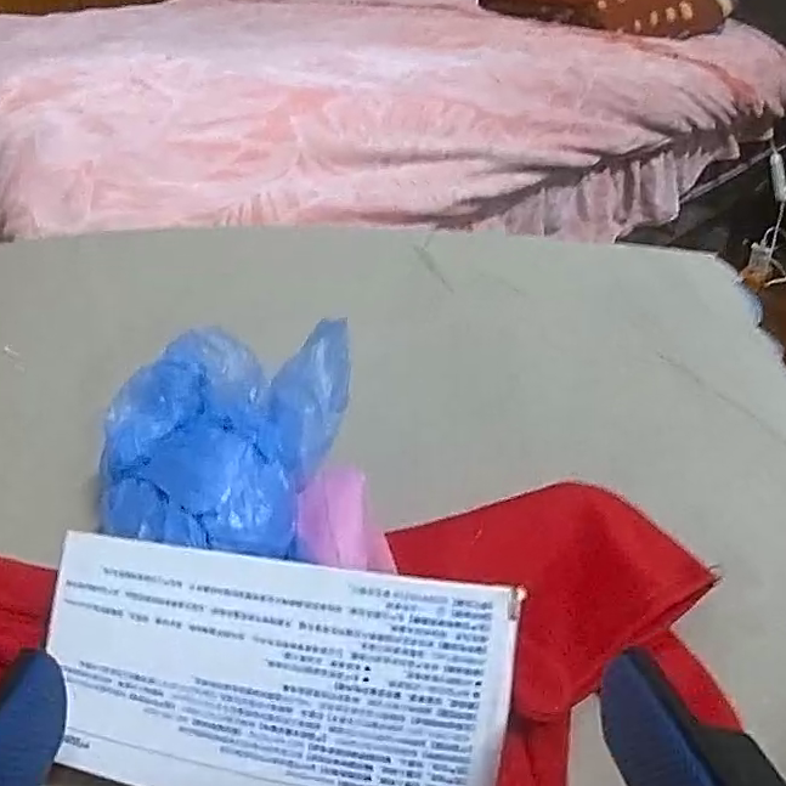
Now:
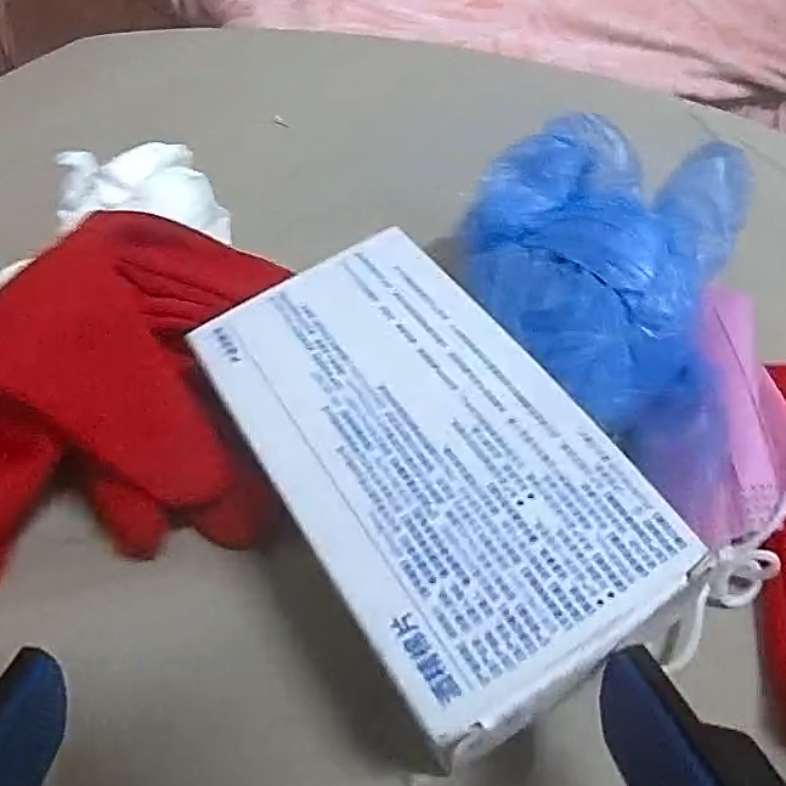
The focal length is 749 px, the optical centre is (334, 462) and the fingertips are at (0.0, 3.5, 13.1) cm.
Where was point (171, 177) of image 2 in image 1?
out of view
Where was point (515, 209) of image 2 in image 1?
[134, 441]
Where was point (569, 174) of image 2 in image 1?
[182, 395]
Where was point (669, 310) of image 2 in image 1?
[242, 524]
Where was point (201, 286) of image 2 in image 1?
out of view
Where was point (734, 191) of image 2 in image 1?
[336, 371]
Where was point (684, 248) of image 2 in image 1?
[279, 448]
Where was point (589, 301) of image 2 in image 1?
[173, 530]
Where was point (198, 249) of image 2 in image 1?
out of view
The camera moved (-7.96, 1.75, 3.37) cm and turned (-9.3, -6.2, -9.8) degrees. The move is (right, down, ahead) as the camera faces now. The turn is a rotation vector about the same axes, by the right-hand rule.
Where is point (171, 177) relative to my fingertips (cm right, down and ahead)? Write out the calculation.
Same point in image 1: out of view, so can't triangulate
Depth ≈ 19.0 cm
Right of the camera ≈ -4.4 cm
Down from the camera ≈ -7.7 cm
From the fingertips = (right, down, depth) − fingertips = (-4.4, -7.7, 19.0) − (0.0, 3.5, 13.1) = (-4.4, -11.2, 5.9) cm
Between the fingers? no
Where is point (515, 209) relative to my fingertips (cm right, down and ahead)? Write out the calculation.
Same point in image 1: (134, 441)
Lens distortion: large, but it has little effect on this depth
Without the rotation = (134, 441) rotated by (9.3, 6.2, 9.8) degrees = (232, 293)
Parallax in x = 232 − 515 = -283 px
Pixels from centre = 232 − 334 = -102 px
Depth = (focal length × move right − pixels from centre × move ahead) ÷ parallax = (749 × (-7.96) − (-102) × 3.37) ÷ (-283) = (-5962.04 − (-343.74)) ÷ (-283) = -5618.3 ÷ (-283) = 19.9 cm
Right of the camera ≈ 5.1 cm
Down from the camera ≈ -7.2 cm
From the fingertips = (right, down, depth) − fingertips = (5.1, -7.2, 19.9) − (0.0, 3.5, 13.1) = (5.1, -10.7, 6.8) cm
Between the fingers? no
